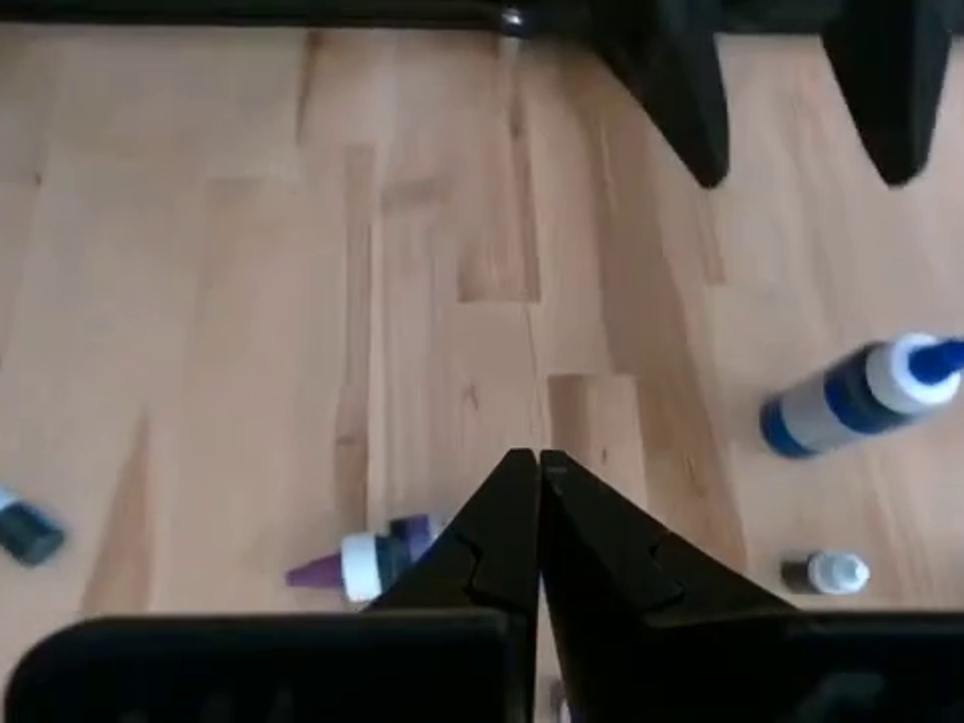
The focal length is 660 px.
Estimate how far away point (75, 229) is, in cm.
34.2
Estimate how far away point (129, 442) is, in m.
0.31
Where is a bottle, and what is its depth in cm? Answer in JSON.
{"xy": [892, 382], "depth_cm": 24.0}
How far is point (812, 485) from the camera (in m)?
0.32
